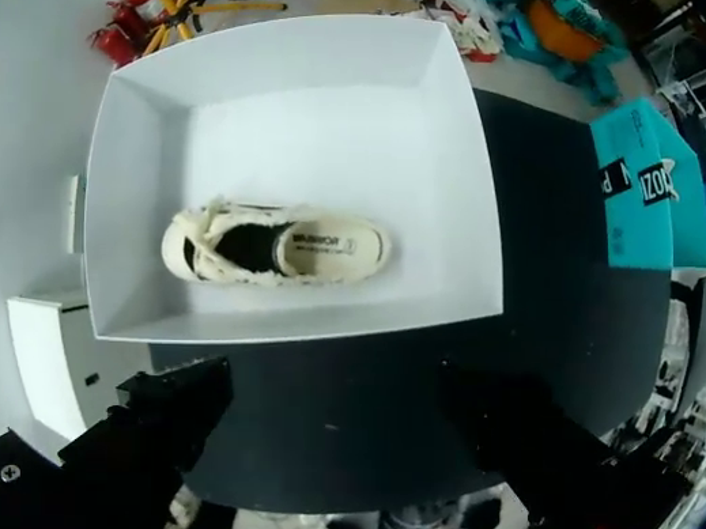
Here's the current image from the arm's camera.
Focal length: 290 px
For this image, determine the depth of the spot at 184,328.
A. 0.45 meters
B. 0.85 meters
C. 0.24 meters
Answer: C
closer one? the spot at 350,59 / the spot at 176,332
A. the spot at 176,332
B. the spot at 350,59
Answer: A
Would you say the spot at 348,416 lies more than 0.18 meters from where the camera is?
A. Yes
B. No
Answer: A
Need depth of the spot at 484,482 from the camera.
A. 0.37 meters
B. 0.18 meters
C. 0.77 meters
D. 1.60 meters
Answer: A
